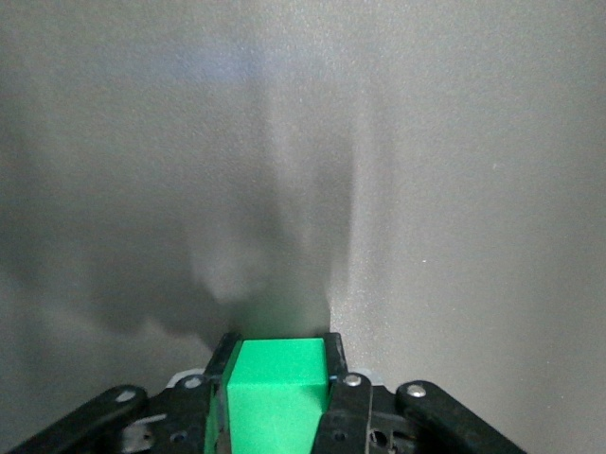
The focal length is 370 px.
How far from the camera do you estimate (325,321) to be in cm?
16.3

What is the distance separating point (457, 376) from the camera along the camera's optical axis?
18.3 centimetres

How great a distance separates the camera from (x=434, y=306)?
0.17 m

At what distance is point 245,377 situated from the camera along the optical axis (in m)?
0.13

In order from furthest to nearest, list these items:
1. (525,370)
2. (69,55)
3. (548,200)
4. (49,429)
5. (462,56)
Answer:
(525,370) → (548,200) → (462,56) → (69,55) → (49,429)

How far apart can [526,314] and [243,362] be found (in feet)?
0.46

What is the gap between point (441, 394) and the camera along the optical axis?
0.353 ft

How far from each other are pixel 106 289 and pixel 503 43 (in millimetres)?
182

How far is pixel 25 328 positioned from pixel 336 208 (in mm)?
131

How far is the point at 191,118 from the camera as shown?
13.1 centimetres

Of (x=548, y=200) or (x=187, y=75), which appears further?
(x=548, y=200)

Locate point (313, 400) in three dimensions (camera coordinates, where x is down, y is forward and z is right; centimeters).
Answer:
(5.8, 12.4, 0.3)

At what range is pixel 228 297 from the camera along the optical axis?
15.2 cm

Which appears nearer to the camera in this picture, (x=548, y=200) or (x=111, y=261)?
(x=111, y=261)

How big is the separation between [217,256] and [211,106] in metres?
0.06

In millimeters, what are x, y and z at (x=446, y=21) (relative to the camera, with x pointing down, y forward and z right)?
(-78, 135, 52)

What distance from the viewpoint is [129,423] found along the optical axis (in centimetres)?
10.4
